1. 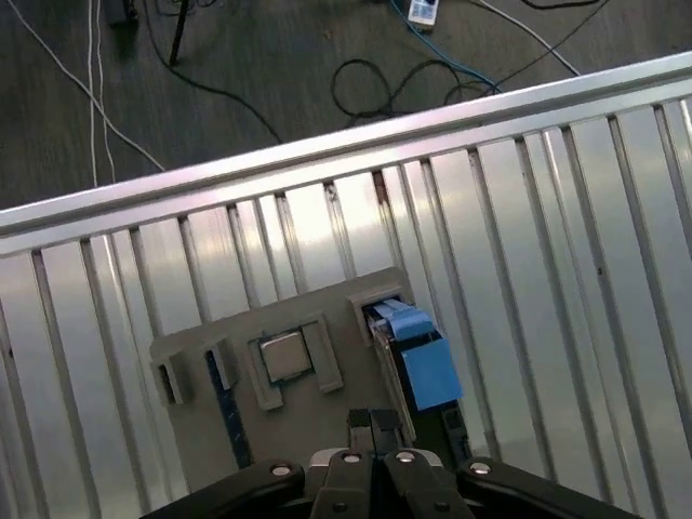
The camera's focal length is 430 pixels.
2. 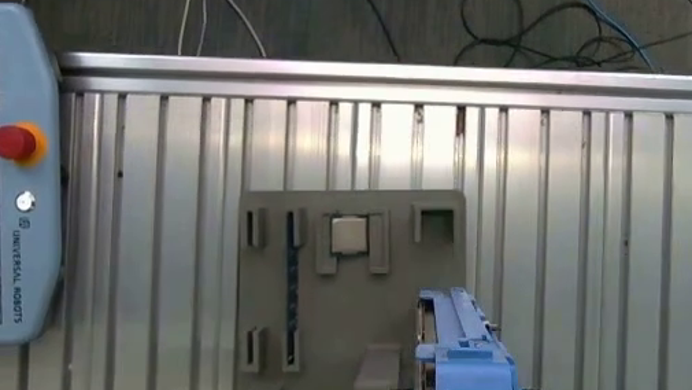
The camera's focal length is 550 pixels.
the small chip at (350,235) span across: 32 mm
